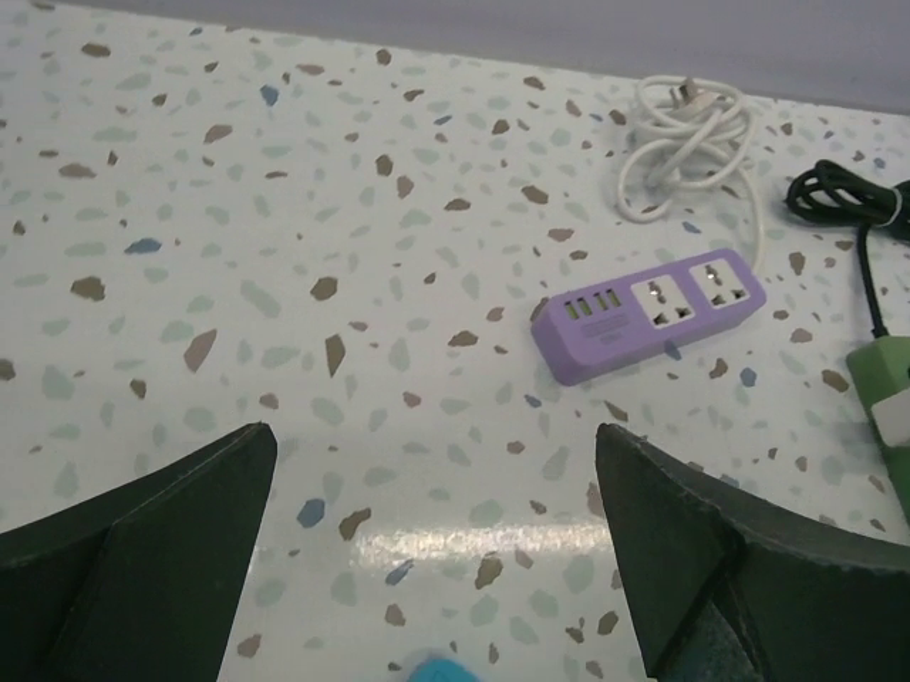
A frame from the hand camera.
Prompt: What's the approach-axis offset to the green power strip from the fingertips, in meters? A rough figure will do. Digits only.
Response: 0.16

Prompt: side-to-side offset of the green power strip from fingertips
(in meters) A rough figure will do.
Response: 0.29 right

